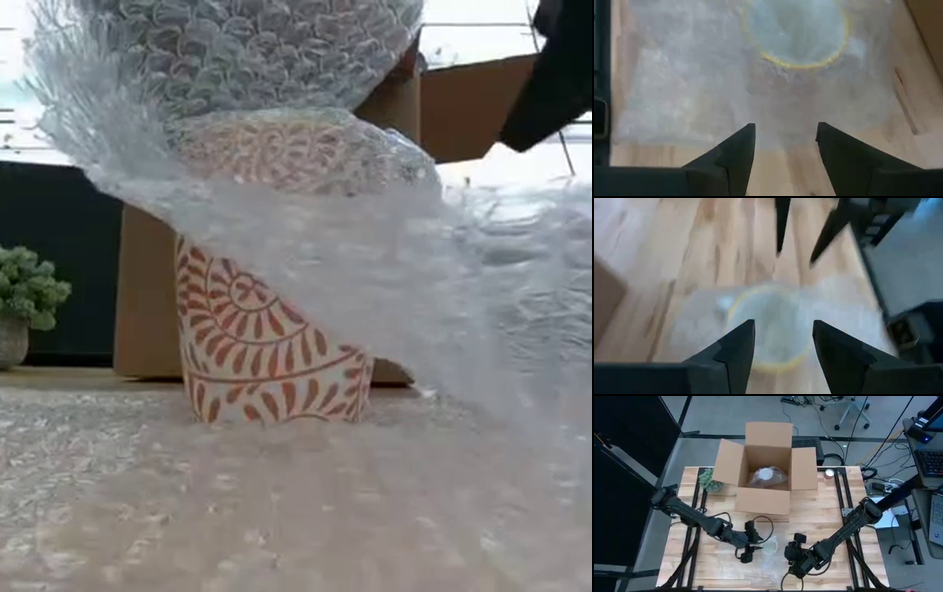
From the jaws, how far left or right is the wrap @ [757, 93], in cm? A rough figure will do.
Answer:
left by 3
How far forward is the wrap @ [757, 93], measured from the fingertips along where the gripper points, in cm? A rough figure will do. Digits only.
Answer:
13
